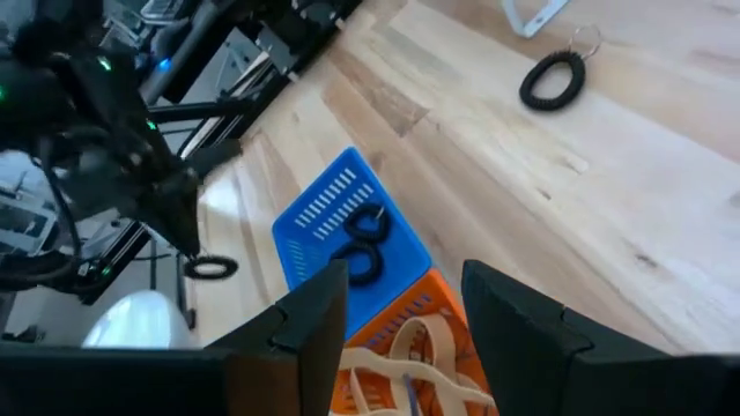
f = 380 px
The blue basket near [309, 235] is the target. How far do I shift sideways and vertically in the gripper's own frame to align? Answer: Left 7.4 cm; down 10.0 cm.
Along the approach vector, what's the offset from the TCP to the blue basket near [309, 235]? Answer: 25.0 cm.
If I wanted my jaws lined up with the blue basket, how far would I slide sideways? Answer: Left 7.4 cm.
